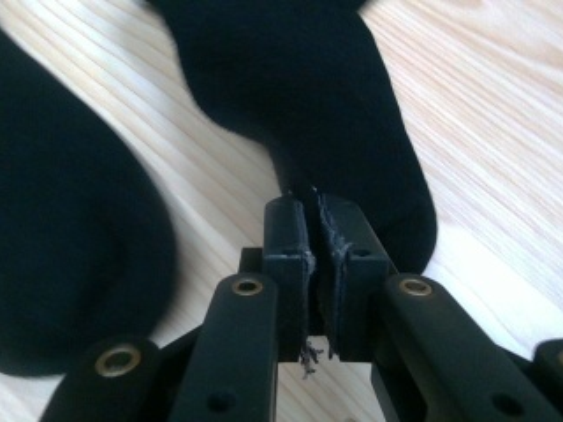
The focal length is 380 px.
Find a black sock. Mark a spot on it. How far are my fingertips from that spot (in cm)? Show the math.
Where the fingertips would meet: at (300, 233), depth ~ 11.2 cm
Black sock: at (36, 241), depth ~ 13.5 cm
Ahead = object depth - fingertip depth = 13.5 - 11.2 = 2.3 cm
Right of the fingertips ~ -9.2 cm
Down from the fingertips ~ 0.5 cm
Straight-line distance = sqrt(ahead**2 + right**2 + down**2) = sqrt(2.3**2 + (-9.2)**2 + 0.5**2) = 9.5 cm
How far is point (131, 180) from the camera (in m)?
0.14
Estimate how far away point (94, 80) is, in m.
0.15
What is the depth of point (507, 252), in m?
0.14
